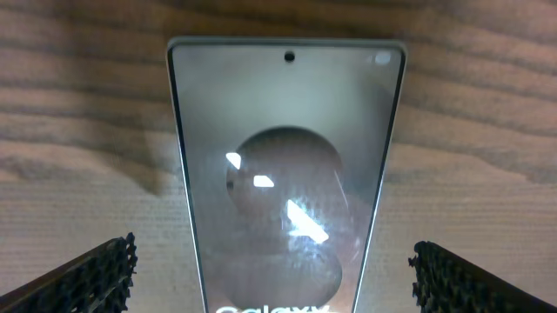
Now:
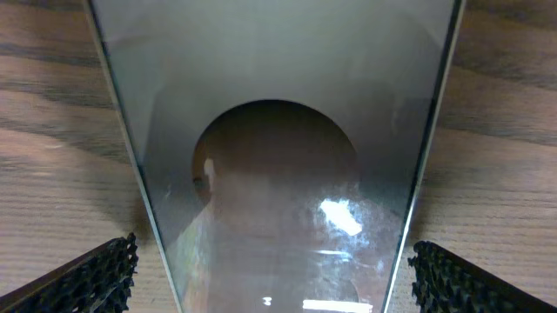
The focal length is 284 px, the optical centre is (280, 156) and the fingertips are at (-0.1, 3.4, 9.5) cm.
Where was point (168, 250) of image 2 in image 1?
[198, 239]
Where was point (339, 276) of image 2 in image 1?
[328, 252]
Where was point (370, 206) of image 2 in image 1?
[350, 198]
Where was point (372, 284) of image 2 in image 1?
[351, 258]
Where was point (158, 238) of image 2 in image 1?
[192, 229]
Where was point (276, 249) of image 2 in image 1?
[282, 233]
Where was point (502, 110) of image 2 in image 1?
[432, 132]
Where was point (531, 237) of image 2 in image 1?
[458, 219]
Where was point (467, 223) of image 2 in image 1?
[415, 209]
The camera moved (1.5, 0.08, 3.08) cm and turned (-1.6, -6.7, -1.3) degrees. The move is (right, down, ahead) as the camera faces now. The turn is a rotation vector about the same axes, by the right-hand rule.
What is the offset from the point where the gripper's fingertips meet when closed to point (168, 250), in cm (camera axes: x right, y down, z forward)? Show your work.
In image 1: (198, 239)
Lens distortion: small
Corrected for the turn = (198, 239) rotated by (1.6, 6.7, 1.3) degrees = (232, 227)
Parallax in x = 232 − 168 = 64 px
Pixels from centre = 232 − 280 = -48 px
Depth = (focal length × move right − pixels from centre × move ahead) ÷ parallax = (284 × 1.5 − (-48) × 3.08) ÷ 64 = (426 − (-147.84)) ÷ 64 = 573.84 ÷ 64 = 9.0 cm
Right of the camera = (x − centre x) × depth ÷ focal length = (168 − 280) × 9.0 ÷ 284 = -3.5 cm
Down from the camera = (y − centre y) × depth ÷ focal length = (250 − 156) × 9.0 ÷ 284 = 3.0 cm
Offset = (right, down, depth) − fingertips = (-3.5, 3.0, 9.0) − (-0.1, 3.4, 9.5) = (-3.4, -0.4, -0.5) cm
If I closed now, would that point be between the fingertips? maybe
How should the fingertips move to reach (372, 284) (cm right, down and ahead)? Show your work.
In image 1: (351, 258)
Lens distortion: small
Corrected for the turn = (351, 258) rotated by (1.6, 6.7, 1.3) degrees = (384, 255)
Parallax in y = 255 − 284 = -29 px
Pixels from centre = 255 − 156 = 99 px
Depth = (focal length × move down − pixels from centre × move ahead) ÷ parallax = (284 × 0.08 − 99 × 3.08) ÷ (-29) = (22.72 − 304.92) ÷ (-29) = -282.2 ÷ (-29) = 9.7 cm
Right of the camera = (x − centre x) × depth ÷ focal length = (372 − 280) × 9.7 ÷ 284 = 3.1 cm
Down from the camera = (y − centre y) × depth ÷ focal length = (284 − 156) × 9.7 ÷ 284 = 4.4 cm
Offset = (right, down, depth) − fingertips = (3.1, 4.4, 9.7) − (-0.1, 3.4, 9.5) = (3.2, 1.0, 0.2) cm
If I closed now, would that point be between the fingertips? maybe
